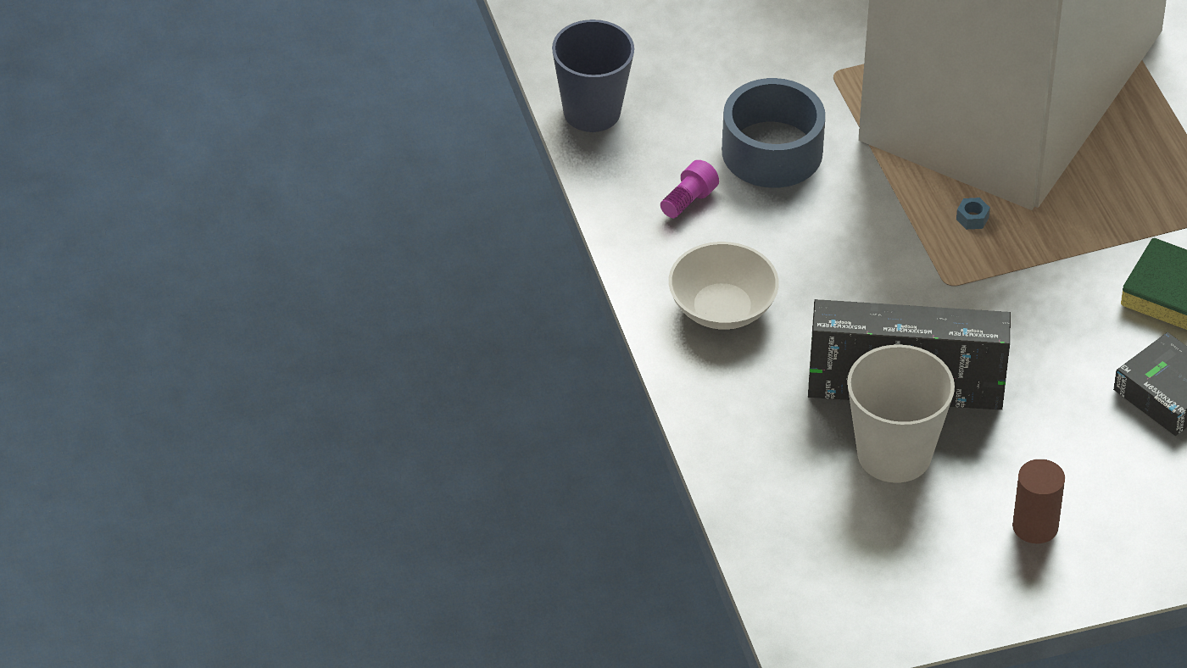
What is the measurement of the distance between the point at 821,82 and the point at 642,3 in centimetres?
19.3

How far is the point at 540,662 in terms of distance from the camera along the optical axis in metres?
4.88

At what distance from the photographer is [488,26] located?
176.02 inches

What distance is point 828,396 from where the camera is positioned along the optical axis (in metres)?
4.13

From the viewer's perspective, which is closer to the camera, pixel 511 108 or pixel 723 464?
pixel 723 464

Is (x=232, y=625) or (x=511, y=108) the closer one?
(x=232, y=625)

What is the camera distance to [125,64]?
5.46m

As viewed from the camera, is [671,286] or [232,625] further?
[232,625]

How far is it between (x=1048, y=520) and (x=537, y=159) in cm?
146.3

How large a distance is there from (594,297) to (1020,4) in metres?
1.18

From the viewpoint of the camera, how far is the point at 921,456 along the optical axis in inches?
159.47

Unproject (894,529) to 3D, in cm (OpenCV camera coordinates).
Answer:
(25.2, 16.4, 404.0)

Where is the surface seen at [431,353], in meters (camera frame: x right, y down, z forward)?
(-0.173, 0.021, 5.163)

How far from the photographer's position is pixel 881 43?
167.22 inches

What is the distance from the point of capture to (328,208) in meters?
5.31

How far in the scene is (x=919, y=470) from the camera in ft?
13.35

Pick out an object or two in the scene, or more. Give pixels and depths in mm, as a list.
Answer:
- bowl [723,284]: 4221 mm
- box [1157,382]: 4119 mm

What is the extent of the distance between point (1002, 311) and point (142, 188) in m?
1.50
